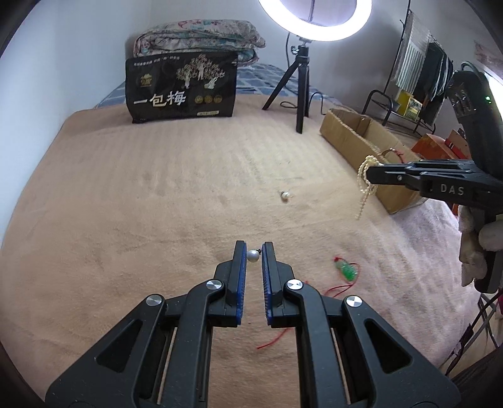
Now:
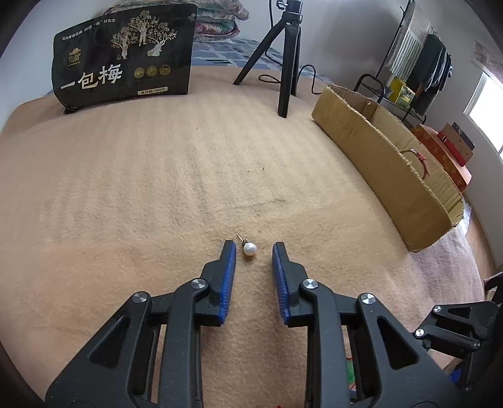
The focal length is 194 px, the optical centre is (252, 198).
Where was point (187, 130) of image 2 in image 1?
[240, 140]
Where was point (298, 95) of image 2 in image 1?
[310, 116]
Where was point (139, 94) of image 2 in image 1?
[197, 115]
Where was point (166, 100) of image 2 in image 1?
[218, 120]
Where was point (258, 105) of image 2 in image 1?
[282, 125]
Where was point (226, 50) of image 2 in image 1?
[249, 77]
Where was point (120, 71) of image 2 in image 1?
[184, 97]
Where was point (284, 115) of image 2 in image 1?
[300, 132]
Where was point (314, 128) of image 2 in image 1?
[321, 140]
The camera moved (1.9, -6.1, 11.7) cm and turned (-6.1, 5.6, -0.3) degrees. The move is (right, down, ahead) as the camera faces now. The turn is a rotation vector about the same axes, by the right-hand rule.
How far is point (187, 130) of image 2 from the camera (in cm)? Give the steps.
Match in image 1: (240, 140)
Lens distortion: too large to triangulate
Depth by eye ≈ 19.6 cm
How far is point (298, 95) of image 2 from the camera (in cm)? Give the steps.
Match in image 1: (310, 116)
Lens distortion: too large to triangulate
Depth by eye ≈ 35.9 cm
